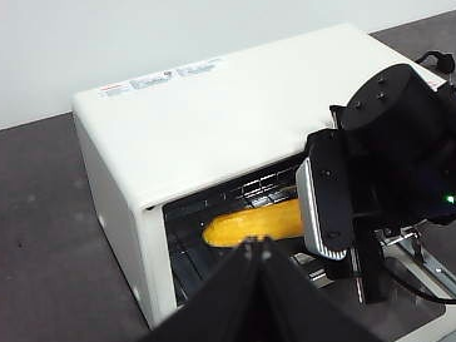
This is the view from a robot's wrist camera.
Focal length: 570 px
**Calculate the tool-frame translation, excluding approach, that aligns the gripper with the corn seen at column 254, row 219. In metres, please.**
Move the gripper 0.003 metres left and 0.157 metres down.

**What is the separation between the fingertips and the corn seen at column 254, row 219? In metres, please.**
The gap is 0.352 metres.

